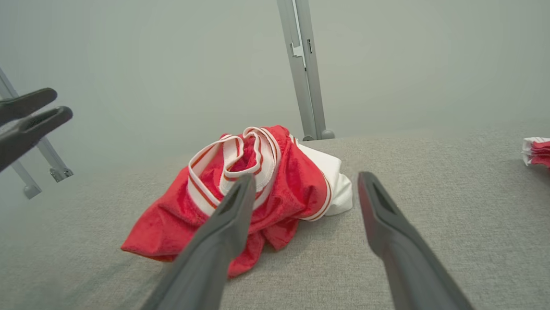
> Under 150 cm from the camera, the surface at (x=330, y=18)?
yes
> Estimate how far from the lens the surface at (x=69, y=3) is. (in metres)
I'd estimate 0.758 m.
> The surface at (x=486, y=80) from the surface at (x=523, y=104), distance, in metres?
Around 0.130 m.
